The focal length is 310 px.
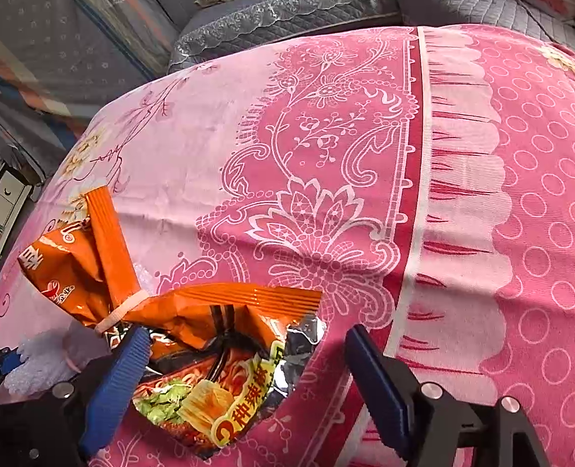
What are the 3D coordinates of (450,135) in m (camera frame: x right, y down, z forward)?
(0.094, -0.056, 0.150)

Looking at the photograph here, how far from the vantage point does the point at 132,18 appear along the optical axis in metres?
1.211

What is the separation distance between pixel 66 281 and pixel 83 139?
393mm

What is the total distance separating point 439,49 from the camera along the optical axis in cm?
19.1

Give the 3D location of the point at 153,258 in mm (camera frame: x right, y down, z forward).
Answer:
(-88, 16, 187)

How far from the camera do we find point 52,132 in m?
1.718

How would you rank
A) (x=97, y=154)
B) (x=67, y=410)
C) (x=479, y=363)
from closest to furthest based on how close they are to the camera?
(x=67, y=410) < (x=479, y=363) < (x=97, y=154)

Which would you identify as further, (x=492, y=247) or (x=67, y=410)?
(x=492, y=247)

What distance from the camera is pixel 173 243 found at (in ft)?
0.616

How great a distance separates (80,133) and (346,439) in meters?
2.417

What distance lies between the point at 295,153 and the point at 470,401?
16.6 cm

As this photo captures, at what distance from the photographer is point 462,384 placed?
0.302 ft

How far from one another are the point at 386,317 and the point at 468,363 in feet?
0.134

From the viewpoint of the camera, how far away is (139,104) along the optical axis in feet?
1.141

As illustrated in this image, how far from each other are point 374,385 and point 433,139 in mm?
133

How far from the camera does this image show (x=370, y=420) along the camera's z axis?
0.329 feet

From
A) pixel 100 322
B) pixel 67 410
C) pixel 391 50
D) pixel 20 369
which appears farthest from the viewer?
pixel 391 50

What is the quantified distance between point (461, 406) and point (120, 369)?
105 mm

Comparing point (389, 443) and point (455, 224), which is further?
point (455, 224)

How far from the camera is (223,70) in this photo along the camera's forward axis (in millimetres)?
292

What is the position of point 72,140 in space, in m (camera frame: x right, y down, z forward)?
(-1.595, -0.739, 1.812)

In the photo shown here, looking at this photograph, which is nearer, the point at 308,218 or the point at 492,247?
the point at 492,247

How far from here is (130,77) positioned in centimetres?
151.9
